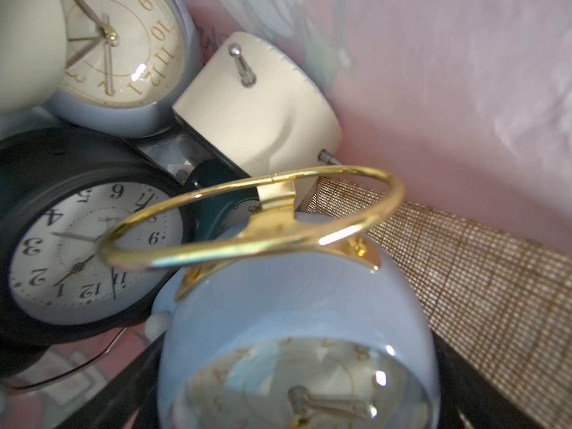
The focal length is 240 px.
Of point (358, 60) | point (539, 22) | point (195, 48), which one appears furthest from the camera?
point (195, 48)

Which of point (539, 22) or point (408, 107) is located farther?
point (408, 107)

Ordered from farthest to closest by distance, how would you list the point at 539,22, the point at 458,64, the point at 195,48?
the point at 195,48
the point at 458,64
the point at 539,22

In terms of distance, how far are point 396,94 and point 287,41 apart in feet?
0.189

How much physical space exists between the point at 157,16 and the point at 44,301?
13.4cm

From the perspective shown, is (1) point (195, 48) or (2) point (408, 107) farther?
(1) point (195, 48)

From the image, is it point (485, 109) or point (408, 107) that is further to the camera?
point (408, 107)

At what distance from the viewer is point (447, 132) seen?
96 mm

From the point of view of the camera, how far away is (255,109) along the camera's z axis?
114 mm

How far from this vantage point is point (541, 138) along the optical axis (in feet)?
0.241

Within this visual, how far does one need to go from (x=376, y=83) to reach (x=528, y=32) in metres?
0.050

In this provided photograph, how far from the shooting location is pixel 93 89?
117 mm

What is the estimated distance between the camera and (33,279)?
0.100 metres

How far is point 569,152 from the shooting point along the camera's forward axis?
70 mm

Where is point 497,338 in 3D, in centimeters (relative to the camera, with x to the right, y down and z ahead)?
(8.6, 4.7, 9.8)

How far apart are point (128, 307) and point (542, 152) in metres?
0.194

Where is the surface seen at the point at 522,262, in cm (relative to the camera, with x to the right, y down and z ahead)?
(9.8, 1.8, 9.7)

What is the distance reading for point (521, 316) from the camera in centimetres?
9.4

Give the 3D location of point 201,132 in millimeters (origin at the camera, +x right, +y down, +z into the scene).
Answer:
(-41, -38, 118)

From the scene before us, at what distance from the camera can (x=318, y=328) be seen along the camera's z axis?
6.4 centimetres

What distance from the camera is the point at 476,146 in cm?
9.2

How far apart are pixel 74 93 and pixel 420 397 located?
17.9 centimetres

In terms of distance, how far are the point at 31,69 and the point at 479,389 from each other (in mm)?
174
